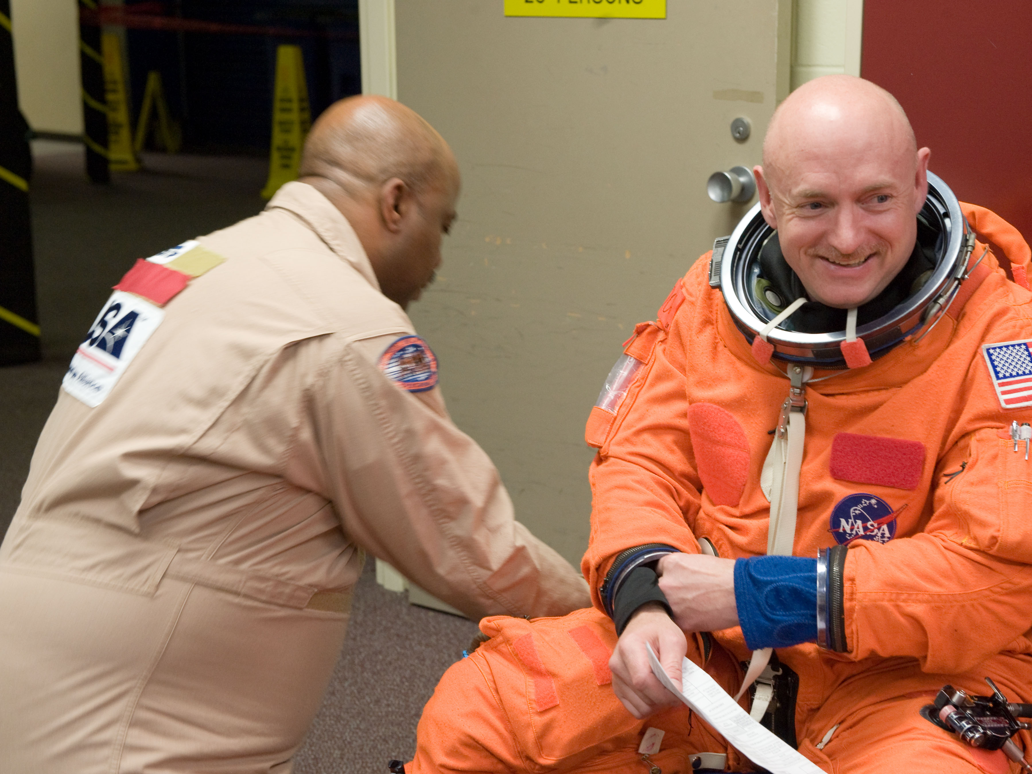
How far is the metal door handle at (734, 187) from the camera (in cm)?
346.9
